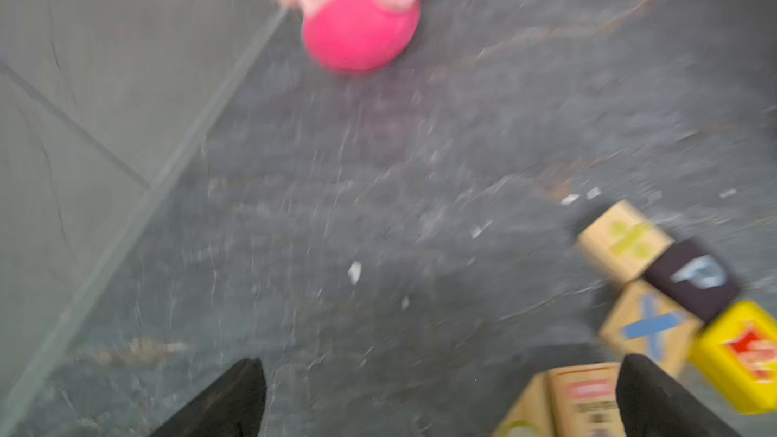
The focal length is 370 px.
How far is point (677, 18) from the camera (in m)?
0.300
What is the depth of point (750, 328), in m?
0.153
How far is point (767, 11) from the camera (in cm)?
29.4
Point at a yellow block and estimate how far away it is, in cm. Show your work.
Position in the image: (621, 241)
Edge pixels: (598, 266), (646, 218)
Apparent size = √((646 − 598)² + (266 − 218)²) = 68 px
True size ≈ 3.5 cm
Depth = focal length × true size ÷ apparent size = 370 × 3.5 ÷ 68 = 19.0 cm
